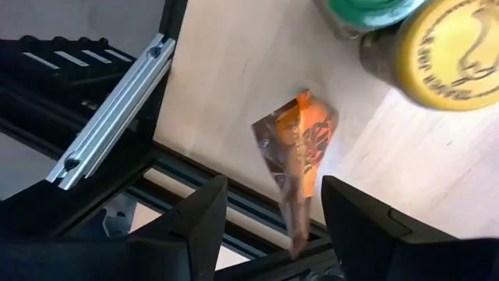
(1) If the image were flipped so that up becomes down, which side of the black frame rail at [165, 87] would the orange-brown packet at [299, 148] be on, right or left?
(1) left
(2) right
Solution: (2)
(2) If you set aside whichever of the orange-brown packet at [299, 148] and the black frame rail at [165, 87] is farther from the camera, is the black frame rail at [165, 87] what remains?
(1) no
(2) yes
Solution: (1)
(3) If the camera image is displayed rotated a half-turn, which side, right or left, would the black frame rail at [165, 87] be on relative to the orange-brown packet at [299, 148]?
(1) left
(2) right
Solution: (2)
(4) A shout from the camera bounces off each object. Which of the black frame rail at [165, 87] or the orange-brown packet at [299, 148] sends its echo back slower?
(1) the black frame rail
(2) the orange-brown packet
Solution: (1)
